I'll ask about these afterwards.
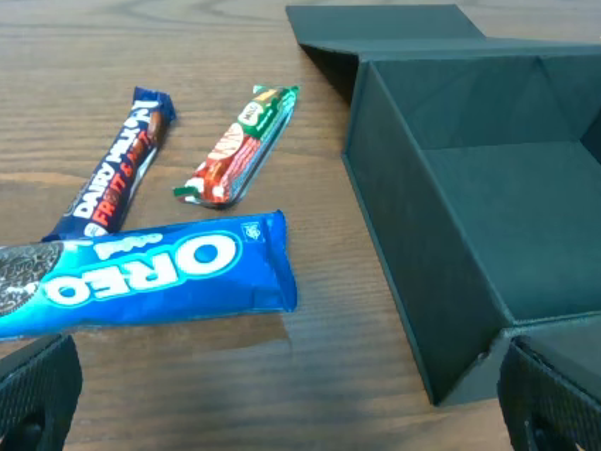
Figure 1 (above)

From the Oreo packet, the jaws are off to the right as seen in the photo.
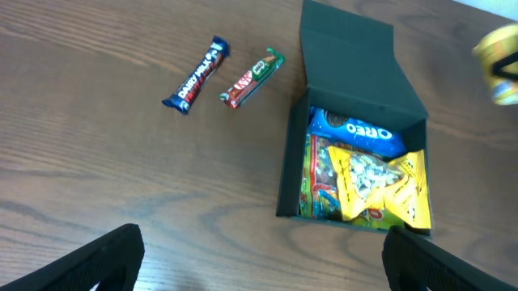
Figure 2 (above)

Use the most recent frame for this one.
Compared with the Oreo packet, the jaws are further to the left in the image.
